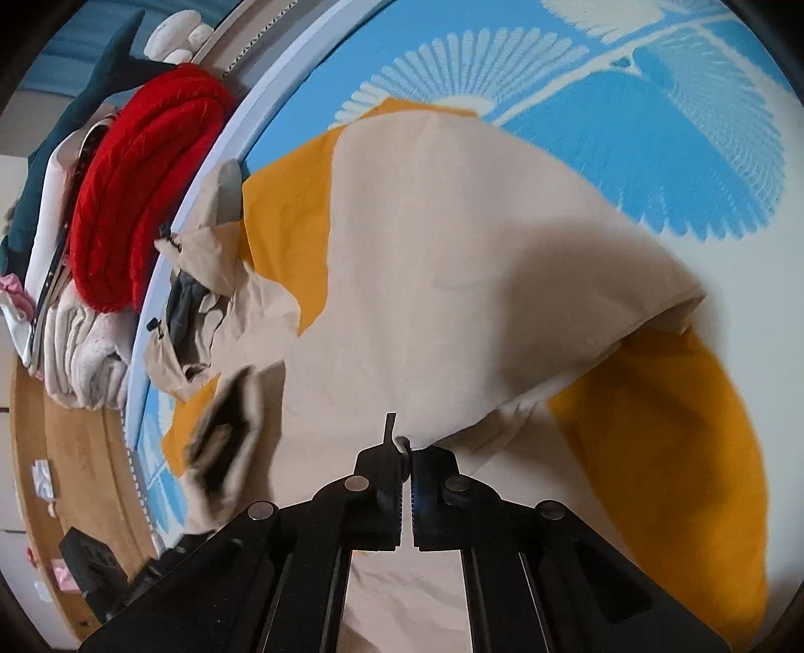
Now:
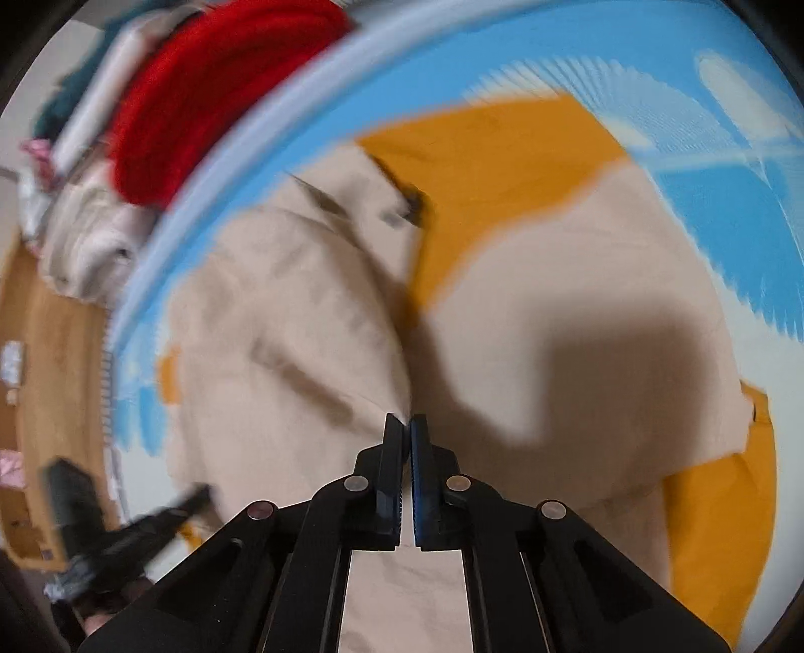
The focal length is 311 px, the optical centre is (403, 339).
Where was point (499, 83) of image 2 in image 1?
[350, 110]
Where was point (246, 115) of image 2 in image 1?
[174, 206]
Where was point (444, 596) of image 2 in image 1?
[409, 594]
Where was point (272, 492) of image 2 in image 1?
hidden
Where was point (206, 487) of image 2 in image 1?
hidden
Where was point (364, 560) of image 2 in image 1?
hidden
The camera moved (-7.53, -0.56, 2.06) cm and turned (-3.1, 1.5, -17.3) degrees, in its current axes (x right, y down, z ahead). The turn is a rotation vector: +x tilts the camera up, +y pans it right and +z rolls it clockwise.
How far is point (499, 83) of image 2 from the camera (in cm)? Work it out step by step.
Match in image 1: (350, 110)
Lens distortion: too large to triangulate
Depth by eye: about 20.1 cm
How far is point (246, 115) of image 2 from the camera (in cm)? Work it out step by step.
Match in image 1: (174, 206)
Lens distortion: too large to triangulate
Depth by eye: about 39.2 cm
